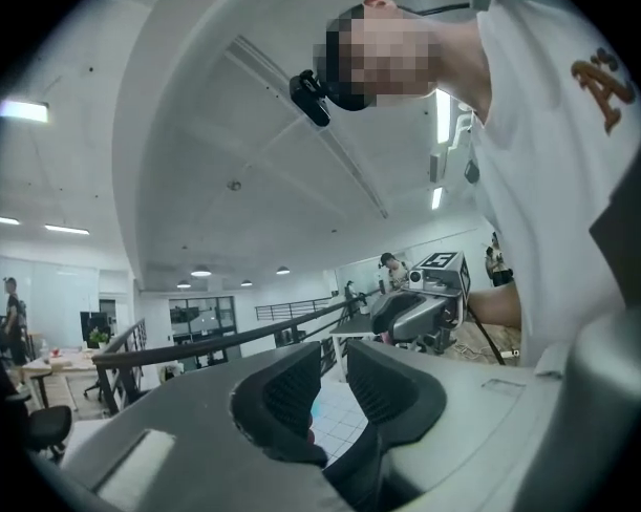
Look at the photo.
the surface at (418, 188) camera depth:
161.0 in
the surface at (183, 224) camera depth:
141.9 in
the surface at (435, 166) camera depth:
88.7 in
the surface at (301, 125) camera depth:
83.4 in
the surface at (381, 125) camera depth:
84.5 in
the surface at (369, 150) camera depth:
106.8 in
